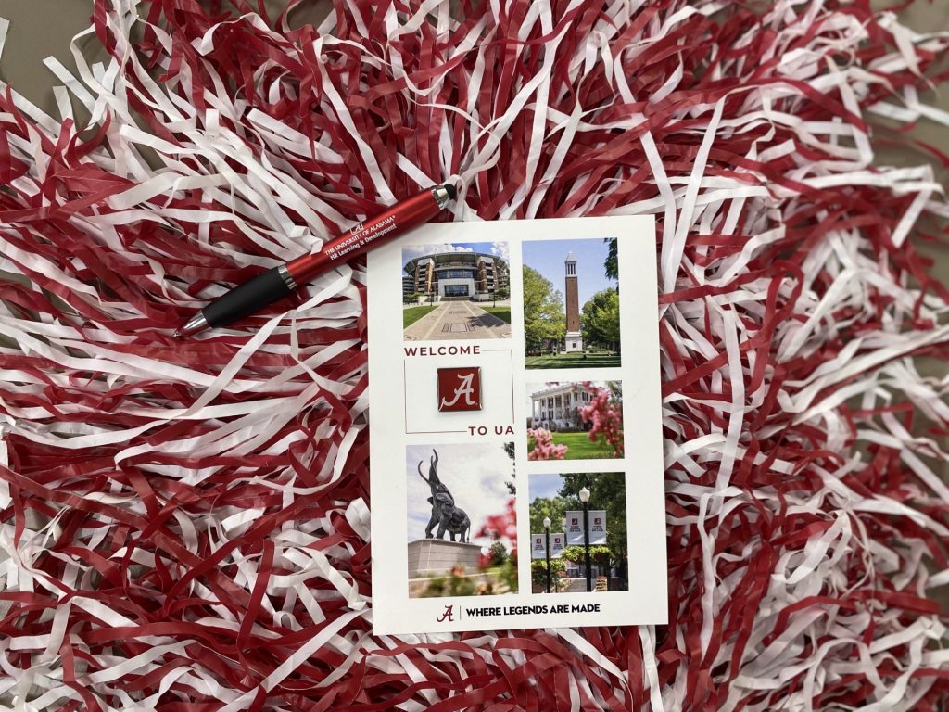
Prompt: Next: overall length of the white greeting card located at (516, 427).
Response: 18.0 centimetres

Prompt: Could you tell me whether the white greeting card located at (516, 427) would fit into a gap 21 centimetres wide? Answer yes or no.
Response: yes

Prompt: What gripper opening do I need for the pen barrel located at (366, 235)?
Response: 1.2 centimetres

